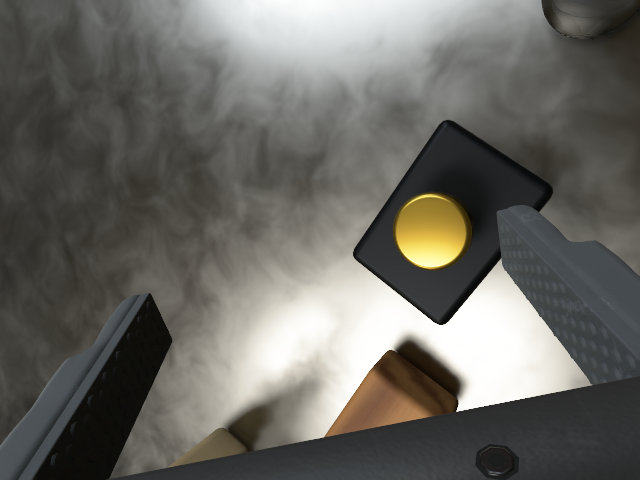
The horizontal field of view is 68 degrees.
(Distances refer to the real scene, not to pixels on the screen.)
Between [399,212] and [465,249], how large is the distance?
2.07 inches

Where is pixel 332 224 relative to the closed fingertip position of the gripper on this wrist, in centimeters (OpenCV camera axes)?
(1.1, -2.8, 31.6)

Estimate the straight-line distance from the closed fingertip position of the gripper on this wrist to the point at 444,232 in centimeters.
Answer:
19.7

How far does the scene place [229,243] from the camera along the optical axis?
523 millimetres

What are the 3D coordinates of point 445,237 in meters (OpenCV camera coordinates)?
(0.087, -0.002, 0.329)

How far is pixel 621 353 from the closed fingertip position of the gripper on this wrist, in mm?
86

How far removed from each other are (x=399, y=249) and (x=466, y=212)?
0.176ft

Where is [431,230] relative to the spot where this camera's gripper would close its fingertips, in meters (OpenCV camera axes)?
(0.077, -0.019, 0.180)

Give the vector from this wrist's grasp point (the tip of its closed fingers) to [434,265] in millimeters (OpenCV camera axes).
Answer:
(79, 5, 182)

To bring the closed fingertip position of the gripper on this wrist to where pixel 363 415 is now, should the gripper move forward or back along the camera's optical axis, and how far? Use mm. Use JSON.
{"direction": "forward", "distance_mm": 260}

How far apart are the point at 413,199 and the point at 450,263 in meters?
0.05

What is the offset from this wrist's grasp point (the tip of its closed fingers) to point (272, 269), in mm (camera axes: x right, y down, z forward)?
(-52, 19, 351)

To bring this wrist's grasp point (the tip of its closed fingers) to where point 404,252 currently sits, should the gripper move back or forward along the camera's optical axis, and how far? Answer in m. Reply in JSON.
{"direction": "forward", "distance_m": 0.190}

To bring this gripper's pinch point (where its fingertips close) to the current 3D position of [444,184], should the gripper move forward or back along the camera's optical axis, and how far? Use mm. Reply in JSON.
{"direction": "forward", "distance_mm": 217}

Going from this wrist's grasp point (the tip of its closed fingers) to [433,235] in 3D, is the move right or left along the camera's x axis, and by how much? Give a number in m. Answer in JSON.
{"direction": "right", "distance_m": 0.078}

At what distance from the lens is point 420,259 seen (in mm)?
338

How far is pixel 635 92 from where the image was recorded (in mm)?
351

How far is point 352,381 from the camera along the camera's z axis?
0.48 meters

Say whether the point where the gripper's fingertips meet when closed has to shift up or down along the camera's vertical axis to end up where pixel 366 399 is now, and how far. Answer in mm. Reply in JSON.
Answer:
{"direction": "down", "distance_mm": 125}

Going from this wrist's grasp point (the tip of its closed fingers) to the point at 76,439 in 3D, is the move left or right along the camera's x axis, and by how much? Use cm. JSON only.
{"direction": "left", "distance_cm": 5.5}
